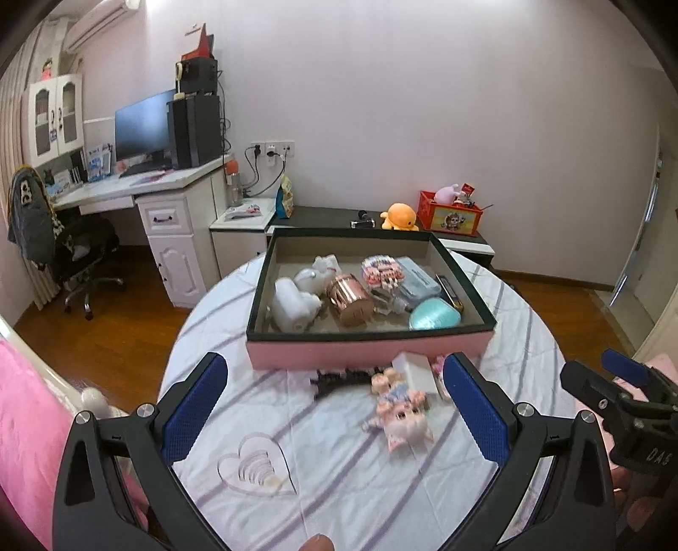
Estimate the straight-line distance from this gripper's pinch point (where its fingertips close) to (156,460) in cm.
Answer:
9.9

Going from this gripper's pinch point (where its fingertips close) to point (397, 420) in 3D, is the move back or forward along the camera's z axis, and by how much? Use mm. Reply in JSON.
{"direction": "forward", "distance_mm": 69}

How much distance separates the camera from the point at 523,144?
114.7cm

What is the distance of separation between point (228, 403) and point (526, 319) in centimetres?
44.2

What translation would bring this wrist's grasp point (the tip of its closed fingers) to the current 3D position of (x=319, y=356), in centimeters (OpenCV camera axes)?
(-1.4, 4.4, 12.8)

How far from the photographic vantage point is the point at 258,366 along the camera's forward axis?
265 millimetres

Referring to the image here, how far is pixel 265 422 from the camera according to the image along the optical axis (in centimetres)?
21.6

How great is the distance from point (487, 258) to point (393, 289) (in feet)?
3.790

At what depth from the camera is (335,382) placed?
0.836 ft

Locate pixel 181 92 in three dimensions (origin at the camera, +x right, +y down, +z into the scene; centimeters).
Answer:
(-71.8, -88.3, 84.1)

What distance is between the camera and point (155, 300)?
1342 mm

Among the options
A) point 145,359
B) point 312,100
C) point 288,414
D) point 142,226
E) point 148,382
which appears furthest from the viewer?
point 142,226

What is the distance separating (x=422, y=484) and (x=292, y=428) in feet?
0.433

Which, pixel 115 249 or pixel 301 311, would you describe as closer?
pixel 301 311

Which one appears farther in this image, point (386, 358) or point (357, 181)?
point (357, 181)

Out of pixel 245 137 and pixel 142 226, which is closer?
pixel 245 137

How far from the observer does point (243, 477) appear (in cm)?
16.7

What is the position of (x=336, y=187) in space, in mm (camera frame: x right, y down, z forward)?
(19, -525, 1428)

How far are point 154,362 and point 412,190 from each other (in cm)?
166.4

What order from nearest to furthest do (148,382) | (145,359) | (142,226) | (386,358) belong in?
(386,358) < (148,382) < (145,359) < (142,226)

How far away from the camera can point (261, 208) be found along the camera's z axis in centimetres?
133.9

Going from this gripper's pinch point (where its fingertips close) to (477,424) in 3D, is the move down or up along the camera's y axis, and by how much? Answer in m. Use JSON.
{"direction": "down", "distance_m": 0.017}

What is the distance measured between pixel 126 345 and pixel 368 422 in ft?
4.653

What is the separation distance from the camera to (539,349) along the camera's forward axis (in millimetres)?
288

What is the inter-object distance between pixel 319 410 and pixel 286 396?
0.120ft

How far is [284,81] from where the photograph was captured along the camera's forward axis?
3.525ft

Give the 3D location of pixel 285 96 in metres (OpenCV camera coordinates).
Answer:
(-0.250, -0.973, 1.129)
